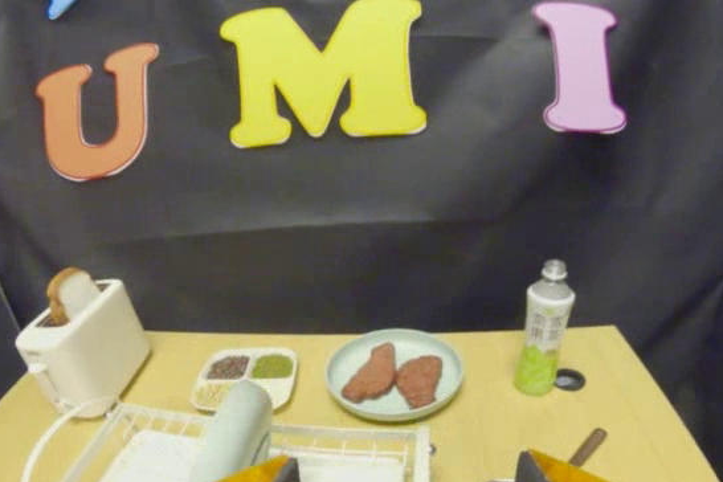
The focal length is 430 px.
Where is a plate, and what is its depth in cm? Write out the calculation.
Pixel: (413, 343)
Edges: (326, 375), (462, 375)
Span in pixels = 462 − 326 = 136 px
True span ≈ 20.0 cm
Depth = focal length × true span ÷ span in pixels = 430 × 20.0 ÷ 136 = 63.2 cm
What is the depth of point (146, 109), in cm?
60.6
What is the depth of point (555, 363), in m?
0.549
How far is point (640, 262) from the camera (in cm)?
80.6
